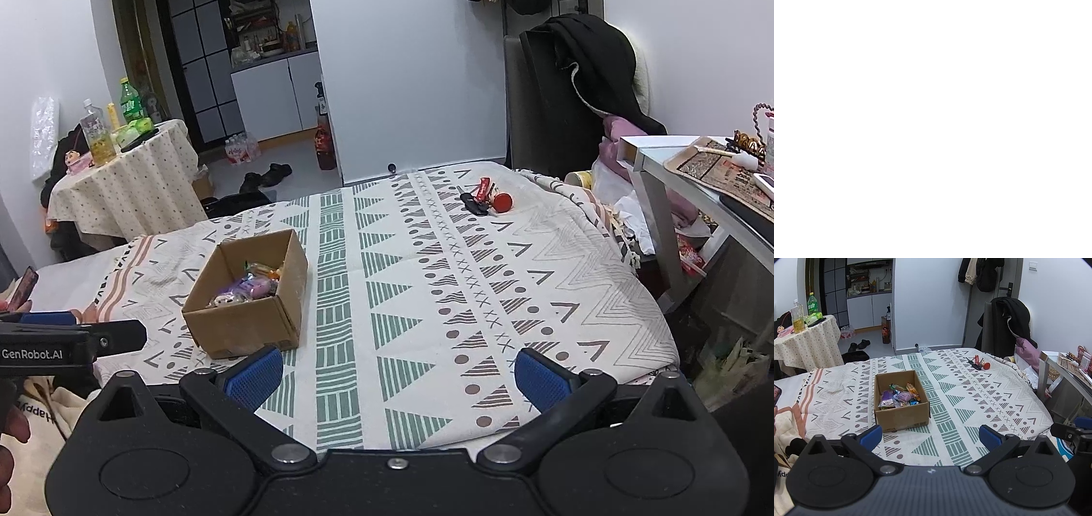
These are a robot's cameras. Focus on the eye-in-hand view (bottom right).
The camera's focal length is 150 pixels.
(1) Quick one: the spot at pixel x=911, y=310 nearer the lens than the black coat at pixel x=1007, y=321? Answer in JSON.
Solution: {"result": false}
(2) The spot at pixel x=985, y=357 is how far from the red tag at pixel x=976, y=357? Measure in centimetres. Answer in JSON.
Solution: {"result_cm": 5.7}
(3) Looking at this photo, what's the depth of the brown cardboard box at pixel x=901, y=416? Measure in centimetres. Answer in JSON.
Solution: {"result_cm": 41.1}
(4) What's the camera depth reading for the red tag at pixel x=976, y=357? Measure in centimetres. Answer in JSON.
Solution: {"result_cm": 84.4}
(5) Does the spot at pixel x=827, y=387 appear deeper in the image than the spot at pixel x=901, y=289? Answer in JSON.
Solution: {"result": false}
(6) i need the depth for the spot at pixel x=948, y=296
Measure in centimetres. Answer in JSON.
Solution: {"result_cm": 155.1}
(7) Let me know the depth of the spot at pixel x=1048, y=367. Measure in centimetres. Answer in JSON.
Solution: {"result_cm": 52.7}
